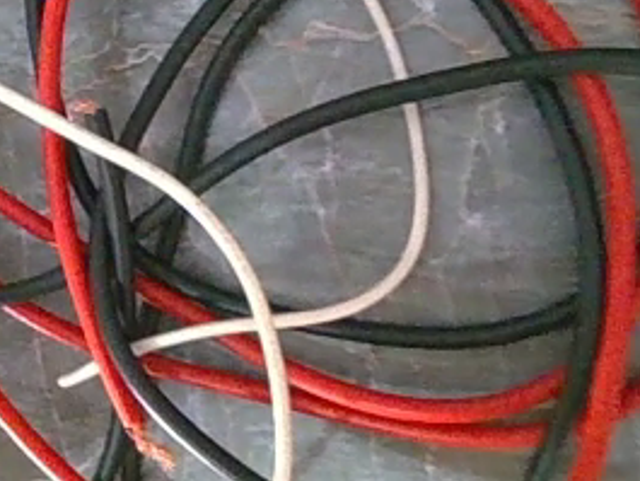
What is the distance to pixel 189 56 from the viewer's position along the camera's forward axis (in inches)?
5.44

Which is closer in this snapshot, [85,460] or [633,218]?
[633,218]

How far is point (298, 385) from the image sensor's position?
0.454 feet

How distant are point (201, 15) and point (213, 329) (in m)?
0.046

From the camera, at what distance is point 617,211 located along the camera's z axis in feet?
0.406

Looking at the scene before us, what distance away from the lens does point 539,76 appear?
0.400 ft

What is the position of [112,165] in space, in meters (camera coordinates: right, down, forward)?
(-0.030, -0.011, 0.134)

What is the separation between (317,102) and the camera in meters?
0.140

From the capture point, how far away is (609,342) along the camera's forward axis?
0.125 metres

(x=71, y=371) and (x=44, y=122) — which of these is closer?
(x=44, y=122)

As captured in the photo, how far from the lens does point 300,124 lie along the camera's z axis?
0.426 ft

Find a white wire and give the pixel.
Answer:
[278,477]

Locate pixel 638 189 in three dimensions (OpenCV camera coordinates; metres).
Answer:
(0.042, -0.007, 0.131)

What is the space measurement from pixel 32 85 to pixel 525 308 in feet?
0.276

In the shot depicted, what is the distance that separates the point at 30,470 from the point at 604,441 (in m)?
0.091

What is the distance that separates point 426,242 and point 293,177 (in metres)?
0.022

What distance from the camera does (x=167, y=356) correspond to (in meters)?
0.148
